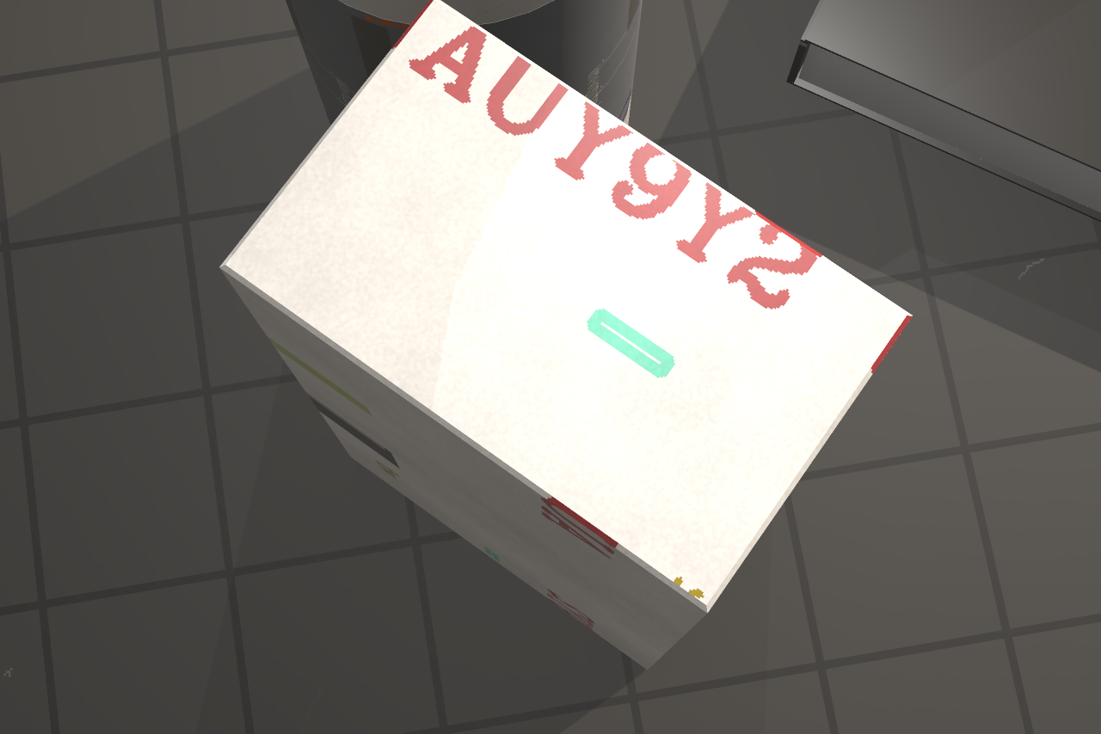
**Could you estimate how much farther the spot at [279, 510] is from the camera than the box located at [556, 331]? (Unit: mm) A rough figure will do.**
around 170 millimeters

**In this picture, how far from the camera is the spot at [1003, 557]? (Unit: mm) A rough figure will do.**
around 429 millimeters

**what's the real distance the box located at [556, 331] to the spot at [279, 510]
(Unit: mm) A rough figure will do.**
around 189 millimeters

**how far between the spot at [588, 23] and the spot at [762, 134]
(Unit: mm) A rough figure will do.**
around 141 millimeters

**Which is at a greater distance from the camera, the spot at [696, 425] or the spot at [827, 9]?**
the spot at [827, 9]

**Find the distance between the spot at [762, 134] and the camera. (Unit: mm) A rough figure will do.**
around 454 millimeters

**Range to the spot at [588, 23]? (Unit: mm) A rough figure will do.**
around 321 millimeters

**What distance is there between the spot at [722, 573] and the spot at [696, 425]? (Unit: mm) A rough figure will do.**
around 23 millimeters

